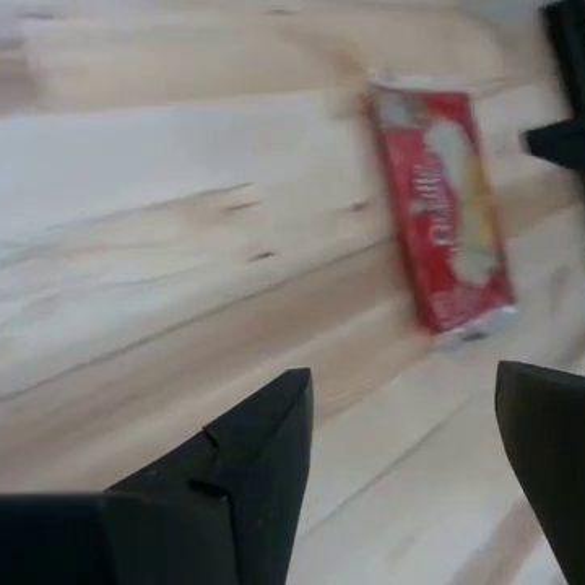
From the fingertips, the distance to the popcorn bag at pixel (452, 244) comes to 277 millimeters.
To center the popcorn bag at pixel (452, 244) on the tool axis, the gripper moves 59 millimeters right and 37 millimeters down.
